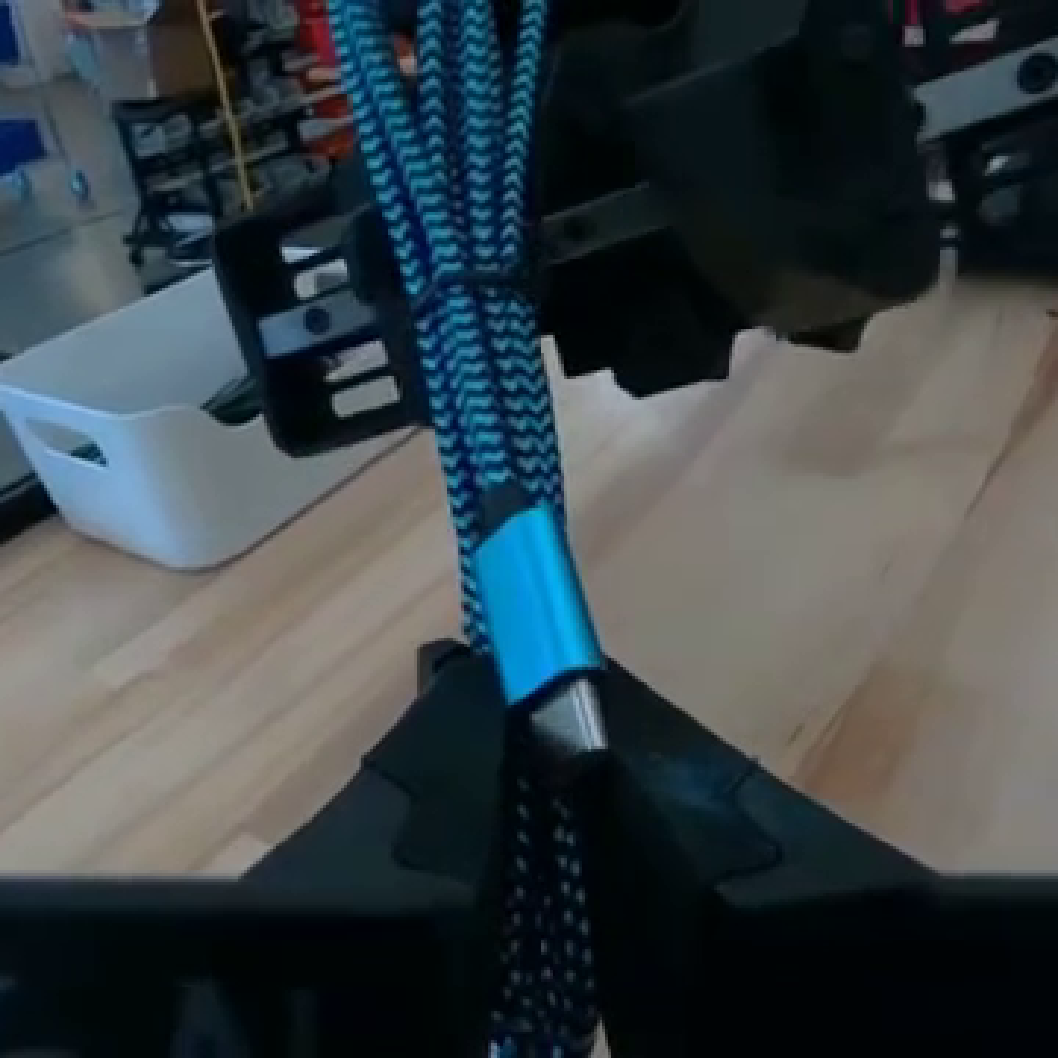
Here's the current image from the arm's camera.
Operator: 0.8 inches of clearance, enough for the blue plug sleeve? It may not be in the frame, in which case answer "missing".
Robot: yes
